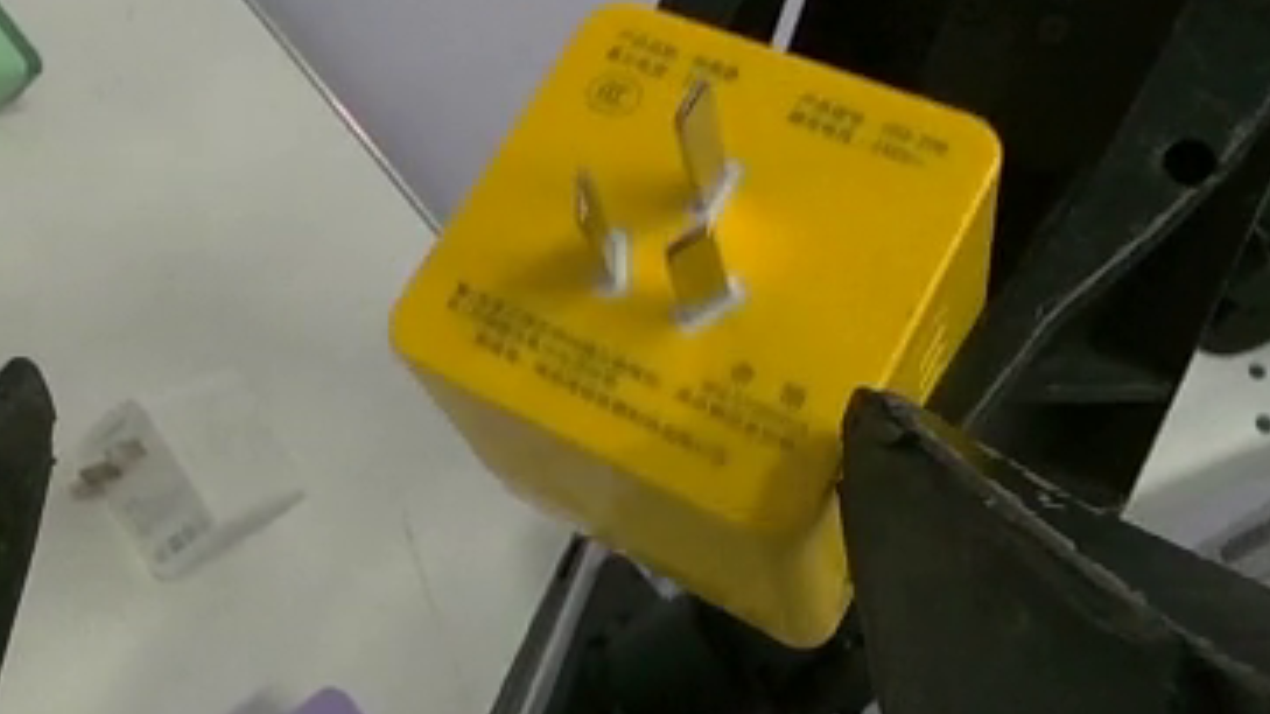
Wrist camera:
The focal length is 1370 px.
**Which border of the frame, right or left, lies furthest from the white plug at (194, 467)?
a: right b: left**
a

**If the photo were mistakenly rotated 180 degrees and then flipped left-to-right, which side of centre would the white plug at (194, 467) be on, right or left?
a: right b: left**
b

